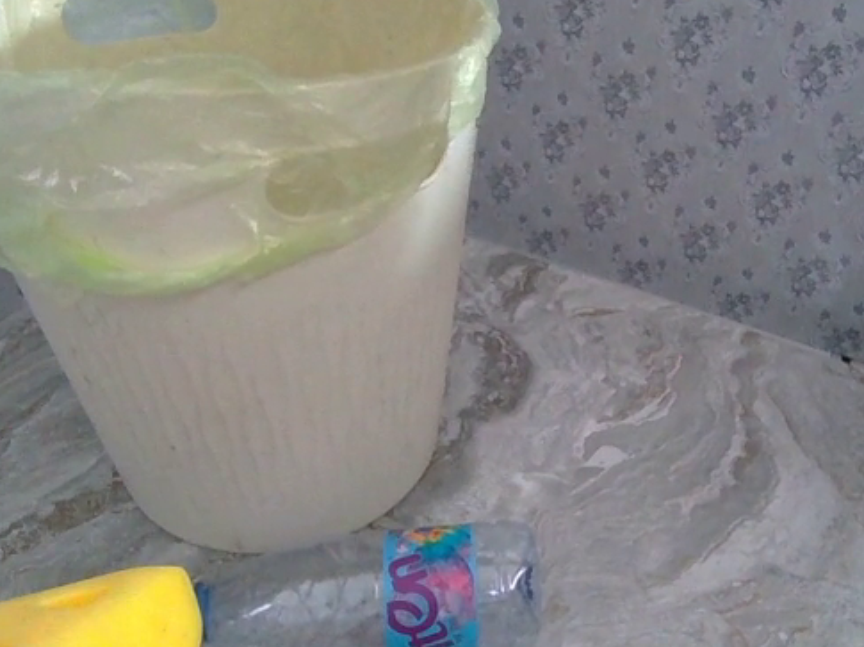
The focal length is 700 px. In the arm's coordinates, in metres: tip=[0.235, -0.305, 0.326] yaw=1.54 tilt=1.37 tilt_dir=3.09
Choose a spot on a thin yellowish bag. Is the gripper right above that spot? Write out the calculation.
Thin yellowish bag: pixel (223, 202)
Where the gripper would land: below the image
Error right in the image ≈ -0.117 m
Error up in the image ≈ 0.185 m
Image right, in the arm's axes = (cos(yaw), sin(yaw)) = (cos(1.54), sin(1.54)) = (0.031, 1.000)
Image up, in the arm's axes = (-sin(yaw), cos(yaw)) = (-1.000, 0.031)
Move = error right × image right + error up × image up = -0.117 × (0.031, 1.000) + 0.185 × (-1.000, 0.031) = (-0.189, -0.111) m
Target = tip + move = (0.235, -0.305) + (-0.189, -0.111) = (0.046, -0.416) m
Distance to move = √((-0.189)² + (-0.111)²) = 0.219 m
Lined up (within 0.02 m)? 0.219 ≥ 0.02, so no
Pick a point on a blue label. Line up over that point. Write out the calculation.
Blue label: pixel (401, 590)
Where the gripper would land: below the image
Error right in the image ≈ -0.051 m
Error up in the image ≈ 0.156 m
Image right, in the arm's axes = (cos(yaw), sin(yaw)) = (cos(1.54), sin(1.54)) = (0.031, 1.000)
Image up, in the arm's axes = (-sin(yaw), cos(yaw)) = (-1.000, 0.031)
Move = error right × image right + error up × image up = -0.051 × (0.031, 1.000) + 0.156 × (-1.000, 0.031) = (-0.158, -0.046) m
Target = tip + move = (0.235, -0.305) + (-0.158, -0.046) = (0.077, -0.351) m
Distance to move = √((-0.158)² + (-0.046)²) = 0.165 m
Lined up before the move (within 0.02 m)? 0.165 ≥ 0.02, so no
